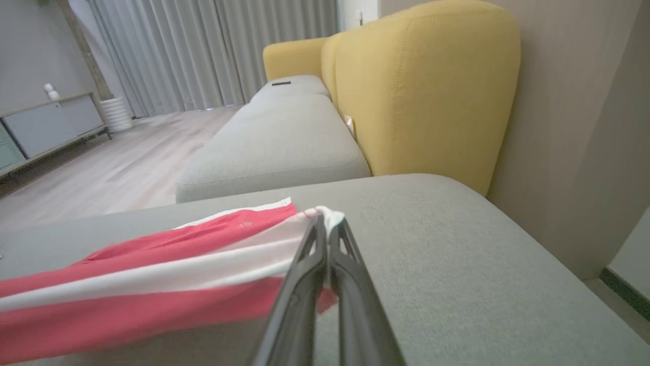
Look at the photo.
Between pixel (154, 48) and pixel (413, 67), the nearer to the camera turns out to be pixel (413, 67).
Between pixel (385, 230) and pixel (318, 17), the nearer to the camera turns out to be pixel (385, 230).
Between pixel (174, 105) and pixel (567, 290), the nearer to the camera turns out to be pixel (567, 290).
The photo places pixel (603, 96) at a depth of 39.4 cm.
